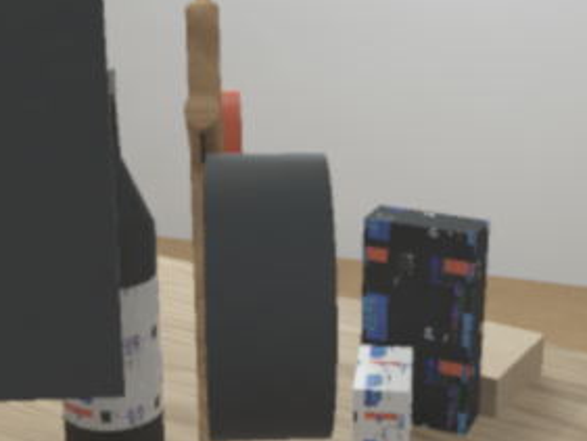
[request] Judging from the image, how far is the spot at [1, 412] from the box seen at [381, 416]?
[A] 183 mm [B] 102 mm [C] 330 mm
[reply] C
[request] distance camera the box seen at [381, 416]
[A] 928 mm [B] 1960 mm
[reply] A
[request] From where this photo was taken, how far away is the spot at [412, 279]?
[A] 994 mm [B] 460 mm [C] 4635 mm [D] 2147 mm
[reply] A
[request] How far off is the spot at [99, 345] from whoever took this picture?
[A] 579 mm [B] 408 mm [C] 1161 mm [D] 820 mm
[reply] D
